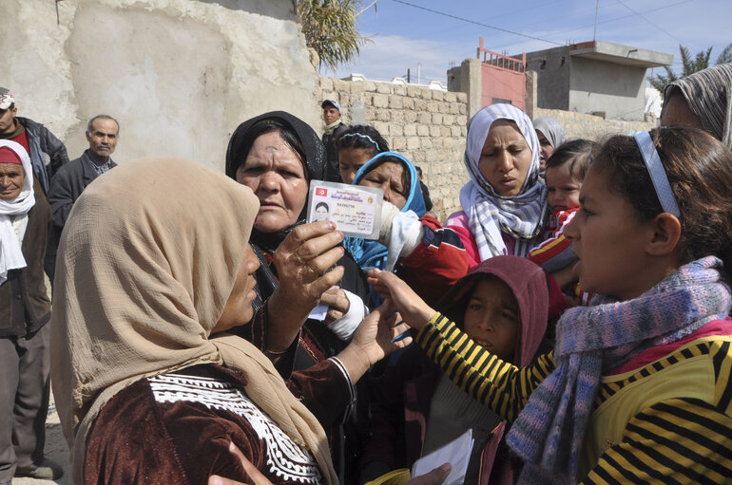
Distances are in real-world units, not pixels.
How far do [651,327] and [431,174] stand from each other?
32.3 ft

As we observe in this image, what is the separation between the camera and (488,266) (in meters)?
2.04

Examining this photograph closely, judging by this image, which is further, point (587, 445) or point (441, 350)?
point (441, 350)

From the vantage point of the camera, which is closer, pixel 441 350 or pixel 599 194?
pixel 599 194

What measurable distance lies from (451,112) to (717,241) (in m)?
10.5

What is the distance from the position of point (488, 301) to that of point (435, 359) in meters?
0.40

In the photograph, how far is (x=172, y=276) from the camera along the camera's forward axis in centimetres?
129

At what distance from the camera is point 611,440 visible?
120cm

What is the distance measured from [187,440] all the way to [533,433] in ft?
2.78

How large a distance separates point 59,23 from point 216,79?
2.09m

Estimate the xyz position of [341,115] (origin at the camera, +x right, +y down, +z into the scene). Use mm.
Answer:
(-428, -2247, 8977)

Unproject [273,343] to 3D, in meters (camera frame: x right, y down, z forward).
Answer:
(-0.35, 0.38, 1.91)

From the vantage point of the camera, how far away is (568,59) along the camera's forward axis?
26.1 metres

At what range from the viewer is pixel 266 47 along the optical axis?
811 cm

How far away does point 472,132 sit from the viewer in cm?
301

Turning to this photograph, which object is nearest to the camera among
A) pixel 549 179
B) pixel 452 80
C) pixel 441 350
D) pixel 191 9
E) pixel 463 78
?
pixel 441 350

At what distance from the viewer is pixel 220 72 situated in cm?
769

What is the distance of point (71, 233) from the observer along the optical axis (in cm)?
124

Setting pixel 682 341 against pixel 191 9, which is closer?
pixel 682 341

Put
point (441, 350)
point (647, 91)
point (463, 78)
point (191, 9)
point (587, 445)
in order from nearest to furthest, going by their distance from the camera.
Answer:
point (587, 445)
point (441, 350)
point (191, 9)
point (463, 78)
point (647, 91)

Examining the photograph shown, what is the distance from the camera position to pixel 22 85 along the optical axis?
6.00 meters

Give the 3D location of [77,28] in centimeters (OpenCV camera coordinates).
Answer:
(-362, -269, 639)

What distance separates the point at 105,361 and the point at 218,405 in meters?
0.29
